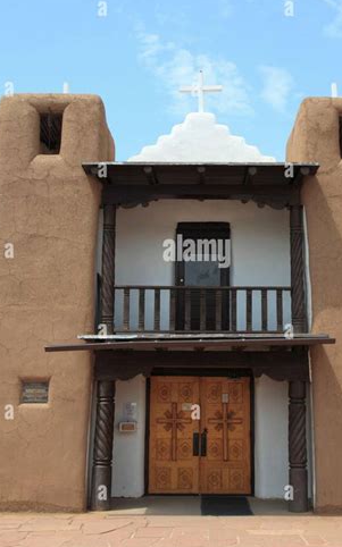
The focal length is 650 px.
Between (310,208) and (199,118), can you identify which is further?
(199,118)

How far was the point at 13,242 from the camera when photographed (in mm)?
12124

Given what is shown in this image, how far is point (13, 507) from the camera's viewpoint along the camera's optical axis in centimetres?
1121

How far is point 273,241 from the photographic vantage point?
1319 centimetres

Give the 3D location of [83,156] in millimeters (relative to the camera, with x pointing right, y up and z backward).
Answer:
(-1649, 2221, -12349)

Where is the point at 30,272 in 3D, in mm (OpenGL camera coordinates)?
(-2572, 10, -11971)

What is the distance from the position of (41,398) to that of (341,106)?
790 cm

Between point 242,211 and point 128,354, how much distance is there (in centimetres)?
388

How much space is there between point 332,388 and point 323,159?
4295 mm

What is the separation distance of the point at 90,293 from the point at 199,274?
2.50 m

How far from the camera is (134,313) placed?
1309cm

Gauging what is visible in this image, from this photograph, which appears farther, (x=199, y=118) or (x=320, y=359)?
(x=199, y=118)

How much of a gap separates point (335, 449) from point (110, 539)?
4232mm

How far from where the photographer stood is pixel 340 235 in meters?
12.0

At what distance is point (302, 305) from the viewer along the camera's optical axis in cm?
1177

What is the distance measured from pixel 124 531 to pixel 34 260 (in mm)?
5044

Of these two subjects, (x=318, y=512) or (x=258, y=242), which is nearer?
(x=318, y=512)

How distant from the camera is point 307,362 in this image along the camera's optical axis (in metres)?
11.5

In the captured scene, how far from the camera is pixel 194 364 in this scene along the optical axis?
11593 mm

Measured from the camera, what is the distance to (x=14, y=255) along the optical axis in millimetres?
12081

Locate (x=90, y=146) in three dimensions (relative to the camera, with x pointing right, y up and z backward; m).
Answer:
(-1.52, 2.40, -12.36)
